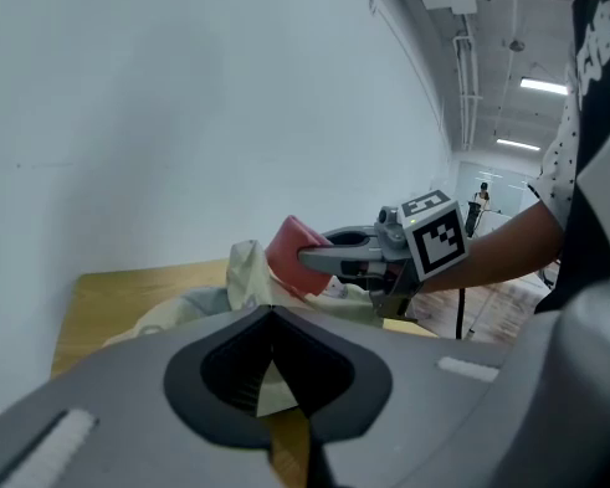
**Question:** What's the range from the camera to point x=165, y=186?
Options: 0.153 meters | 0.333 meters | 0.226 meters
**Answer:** 0.333 meters

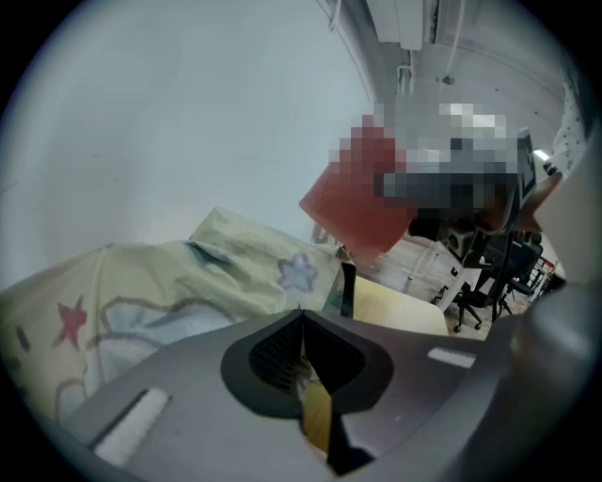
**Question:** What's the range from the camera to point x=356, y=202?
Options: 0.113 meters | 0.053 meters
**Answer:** 0.113 meters

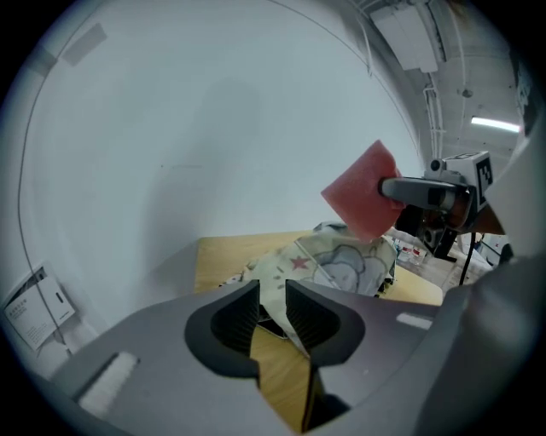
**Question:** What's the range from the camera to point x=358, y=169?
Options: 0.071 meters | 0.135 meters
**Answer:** 0.135 meters

